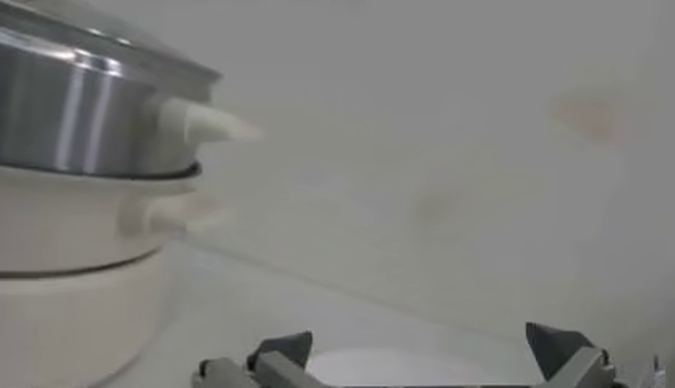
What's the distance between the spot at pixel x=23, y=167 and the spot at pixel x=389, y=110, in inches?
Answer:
18.7 inches.
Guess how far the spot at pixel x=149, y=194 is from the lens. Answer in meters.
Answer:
0.326 meters.
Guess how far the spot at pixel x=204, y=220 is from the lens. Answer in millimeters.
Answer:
353 millimeters.
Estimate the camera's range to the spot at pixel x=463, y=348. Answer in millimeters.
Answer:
619 millimeters.
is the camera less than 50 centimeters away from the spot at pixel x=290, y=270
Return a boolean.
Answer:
False
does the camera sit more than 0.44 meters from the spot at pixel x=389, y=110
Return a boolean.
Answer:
True
